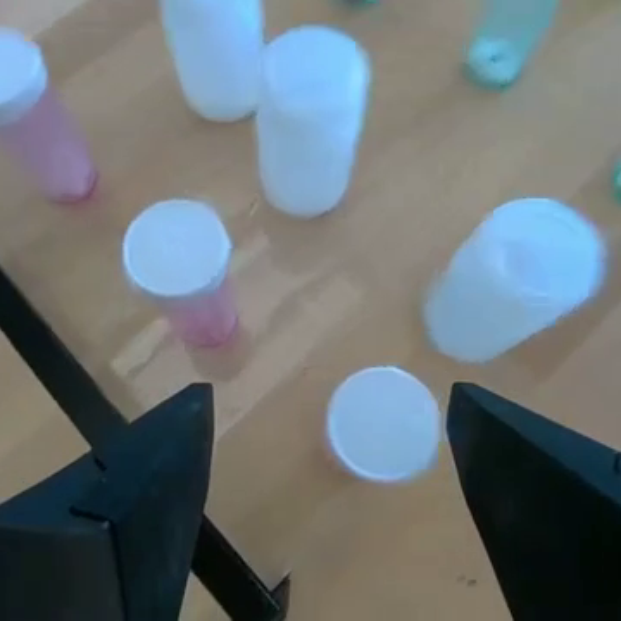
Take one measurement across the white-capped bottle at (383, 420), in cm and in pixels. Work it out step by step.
Real size: about 2.6 cm
Edges: (383, 366), (383, 482)
Size in pixels = 482 - 366 = 116 px
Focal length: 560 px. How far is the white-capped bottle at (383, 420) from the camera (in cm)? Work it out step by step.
Distance from the camera = focal length * real size / size in pixels = 560 * 2.6 / 116 = 12.6 cm
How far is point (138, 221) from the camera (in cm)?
14.3
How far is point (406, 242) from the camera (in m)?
0.207
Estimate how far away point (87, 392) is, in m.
0.159
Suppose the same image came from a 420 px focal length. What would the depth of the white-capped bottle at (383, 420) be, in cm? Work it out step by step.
Distance from the camera = focal length * real size / size in pixels = 420 * 2.6 / 116 = 9.4 cm
